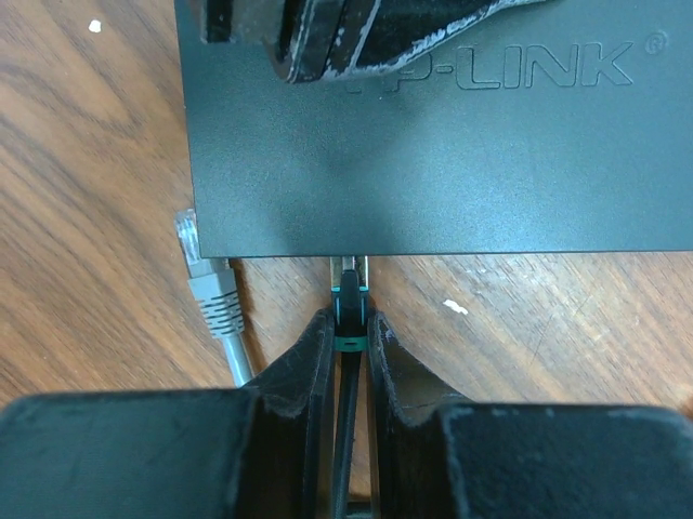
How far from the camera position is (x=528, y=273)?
5.73 inches

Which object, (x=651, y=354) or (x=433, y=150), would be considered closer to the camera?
(x=433, y=150)

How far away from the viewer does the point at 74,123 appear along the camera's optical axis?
14.2 cm

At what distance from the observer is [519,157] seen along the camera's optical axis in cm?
11.4

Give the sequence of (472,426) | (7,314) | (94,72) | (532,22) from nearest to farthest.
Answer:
1. (472,426)
2. (532,22)
3. (94,72)
4. (7,314)

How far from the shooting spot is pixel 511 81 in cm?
11.0

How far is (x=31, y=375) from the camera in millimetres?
164

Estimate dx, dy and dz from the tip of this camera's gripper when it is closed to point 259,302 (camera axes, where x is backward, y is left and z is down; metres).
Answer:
(-0.003, 0.033, -0.005)

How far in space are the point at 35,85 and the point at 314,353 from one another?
0.132 m

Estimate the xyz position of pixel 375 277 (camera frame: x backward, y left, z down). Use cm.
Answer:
(-14.8, -0.7, 0.4)

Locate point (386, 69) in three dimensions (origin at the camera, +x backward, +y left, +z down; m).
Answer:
(-0.072, -0.005, -0.033)

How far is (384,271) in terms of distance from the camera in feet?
0.485

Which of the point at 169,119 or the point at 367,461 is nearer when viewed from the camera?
the point at 169,119

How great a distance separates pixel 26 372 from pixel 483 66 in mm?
194

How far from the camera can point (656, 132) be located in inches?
4.36

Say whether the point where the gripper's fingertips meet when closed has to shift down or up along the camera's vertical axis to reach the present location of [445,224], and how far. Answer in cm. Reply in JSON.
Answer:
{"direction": "up", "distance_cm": 3.0}

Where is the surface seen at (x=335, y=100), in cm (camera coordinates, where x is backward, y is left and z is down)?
(-11.4, 0.5, -4.4)

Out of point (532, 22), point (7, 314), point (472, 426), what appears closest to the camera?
point (472, 426)

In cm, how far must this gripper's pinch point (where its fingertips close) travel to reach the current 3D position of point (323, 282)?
1.6

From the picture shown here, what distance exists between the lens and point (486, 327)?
0.150 meters

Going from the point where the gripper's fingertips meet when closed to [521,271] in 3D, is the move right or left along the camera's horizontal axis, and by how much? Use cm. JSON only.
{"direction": "right", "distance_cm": 5.8}

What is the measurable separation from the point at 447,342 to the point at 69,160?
0.480 ft

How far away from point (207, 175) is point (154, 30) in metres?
0.056

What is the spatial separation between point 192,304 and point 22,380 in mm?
78

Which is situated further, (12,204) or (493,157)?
(12,204)

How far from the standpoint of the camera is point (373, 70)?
0.070 metres

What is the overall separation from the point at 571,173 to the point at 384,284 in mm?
67
